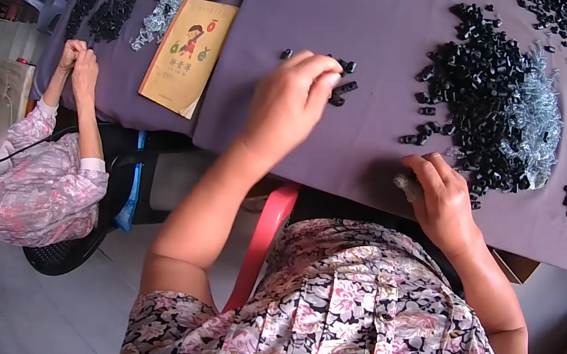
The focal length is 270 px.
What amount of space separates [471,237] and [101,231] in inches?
29.60

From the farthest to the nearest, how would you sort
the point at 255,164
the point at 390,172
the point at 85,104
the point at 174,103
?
the point at 85,104, the point at 174,103, the point at 390,172, the point at 255,164

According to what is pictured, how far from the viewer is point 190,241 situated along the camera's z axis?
0.295 m

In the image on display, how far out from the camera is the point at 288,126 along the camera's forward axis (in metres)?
0.258

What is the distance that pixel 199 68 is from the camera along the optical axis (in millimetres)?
418

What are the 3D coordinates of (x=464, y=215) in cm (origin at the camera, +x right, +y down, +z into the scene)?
(20.6, 4.4, 25.6)

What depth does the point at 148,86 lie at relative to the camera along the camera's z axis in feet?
1.459

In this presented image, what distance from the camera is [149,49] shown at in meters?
0.456

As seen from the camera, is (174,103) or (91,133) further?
(91,133)

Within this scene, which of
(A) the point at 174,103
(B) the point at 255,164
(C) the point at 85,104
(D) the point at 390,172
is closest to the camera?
(B) the point at 255,164

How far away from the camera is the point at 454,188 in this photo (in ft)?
0.805

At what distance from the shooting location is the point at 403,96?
0.315 m

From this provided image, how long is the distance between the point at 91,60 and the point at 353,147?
61.6cm

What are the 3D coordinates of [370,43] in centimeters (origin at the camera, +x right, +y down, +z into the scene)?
(11.5, -18.5, 32.3)

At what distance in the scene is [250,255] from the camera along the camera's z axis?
0.425m

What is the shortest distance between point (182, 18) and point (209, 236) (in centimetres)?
40.0

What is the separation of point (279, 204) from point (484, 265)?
12.47 inches

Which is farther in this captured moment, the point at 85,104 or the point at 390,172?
the point at 85,104

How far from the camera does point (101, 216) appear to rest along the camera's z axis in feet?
1.834

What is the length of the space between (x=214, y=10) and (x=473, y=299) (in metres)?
0.612

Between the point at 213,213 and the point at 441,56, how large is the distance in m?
0.354

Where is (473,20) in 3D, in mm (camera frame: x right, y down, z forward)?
(269, -233, 270)
